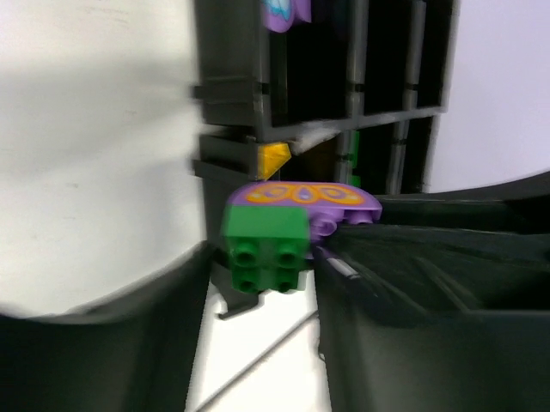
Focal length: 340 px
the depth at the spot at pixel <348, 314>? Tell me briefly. 7.5cm.
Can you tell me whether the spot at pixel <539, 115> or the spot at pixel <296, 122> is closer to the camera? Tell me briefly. The spot at pixel <296, 122> sits closer.
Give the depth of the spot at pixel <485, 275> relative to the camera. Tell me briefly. I'd say 12.8cm.
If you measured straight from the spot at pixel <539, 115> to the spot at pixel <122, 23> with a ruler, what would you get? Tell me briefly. ~62.0cm
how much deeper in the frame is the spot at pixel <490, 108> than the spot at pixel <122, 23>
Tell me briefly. Depth difference is 36.3cm.
